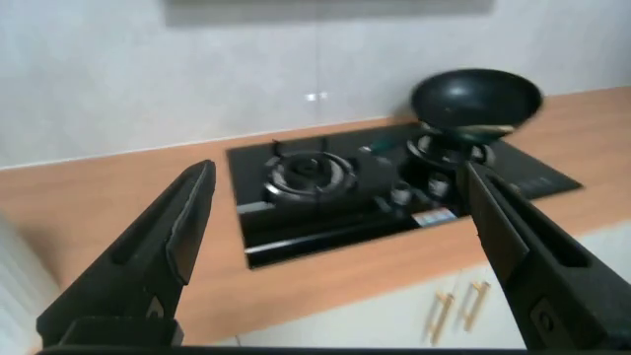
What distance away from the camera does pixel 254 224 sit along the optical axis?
0.62m

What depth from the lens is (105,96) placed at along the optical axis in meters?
0.78

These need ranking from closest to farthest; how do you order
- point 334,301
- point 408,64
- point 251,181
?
point 334,301 → point 251,181 → point 408,64

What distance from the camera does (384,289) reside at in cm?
51.7

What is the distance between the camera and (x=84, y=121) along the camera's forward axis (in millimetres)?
797

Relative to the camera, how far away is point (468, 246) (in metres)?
0.59

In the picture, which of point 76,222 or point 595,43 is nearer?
point 76,222

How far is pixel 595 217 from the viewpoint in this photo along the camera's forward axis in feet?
2.08

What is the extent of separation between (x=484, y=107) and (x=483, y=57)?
13.99 inches

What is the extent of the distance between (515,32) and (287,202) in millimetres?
909

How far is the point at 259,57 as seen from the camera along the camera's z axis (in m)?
0.84

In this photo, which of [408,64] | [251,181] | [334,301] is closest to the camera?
[334,301]

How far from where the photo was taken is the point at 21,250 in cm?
41.5

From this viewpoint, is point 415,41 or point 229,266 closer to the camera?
point 229,266

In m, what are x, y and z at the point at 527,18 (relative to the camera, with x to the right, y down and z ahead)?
(0.659, -0.488, 0.973)

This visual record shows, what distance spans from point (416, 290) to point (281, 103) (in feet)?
2.07

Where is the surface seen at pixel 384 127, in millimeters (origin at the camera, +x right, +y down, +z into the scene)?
(211, -148, 959)

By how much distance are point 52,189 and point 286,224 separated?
52.8cm

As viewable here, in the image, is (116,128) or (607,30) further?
(607,30)

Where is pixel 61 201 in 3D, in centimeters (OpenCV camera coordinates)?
(-52.4, 5.1, 66.5)

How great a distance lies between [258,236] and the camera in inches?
23.57

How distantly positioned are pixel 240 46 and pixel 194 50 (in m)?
0.11

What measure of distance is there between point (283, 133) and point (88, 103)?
0.49 metres
